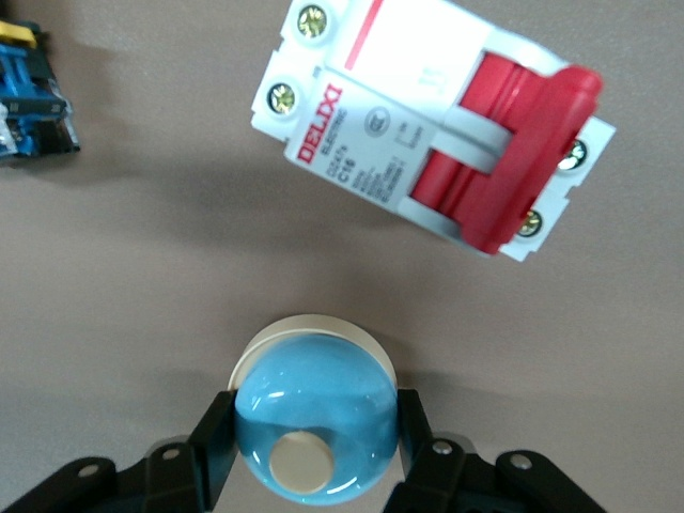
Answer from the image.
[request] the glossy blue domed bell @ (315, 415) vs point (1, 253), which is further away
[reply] My answer is point (1, 253).
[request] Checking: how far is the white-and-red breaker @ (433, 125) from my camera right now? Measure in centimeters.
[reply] I'd say 7.2 cm.
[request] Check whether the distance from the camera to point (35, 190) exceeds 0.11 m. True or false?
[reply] True
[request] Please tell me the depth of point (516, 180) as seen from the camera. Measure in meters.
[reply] Close to 0.067 m.
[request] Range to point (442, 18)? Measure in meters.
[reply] Somewhere near 0.068 m.
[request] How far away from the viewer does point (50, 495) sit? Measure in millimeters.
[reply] Looks like 95 mm.
